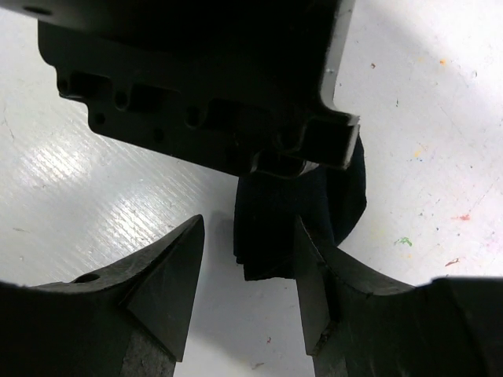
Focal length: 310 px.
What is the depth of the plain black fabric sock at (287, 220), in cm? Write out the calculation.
Actual size ≈ 7.2 cm
Endpoints: (234, 239), (364, 193)
Apparent size = √((364 − 234)² + (239 − 193)²) = 138 px
Distance = focal length × actual size / apparent size = 310 × 7.2 / 138 = 16.2 cm
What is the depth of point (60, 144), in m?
0.161
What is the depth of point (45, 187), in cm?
15.9
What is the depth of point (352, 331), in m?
0.053
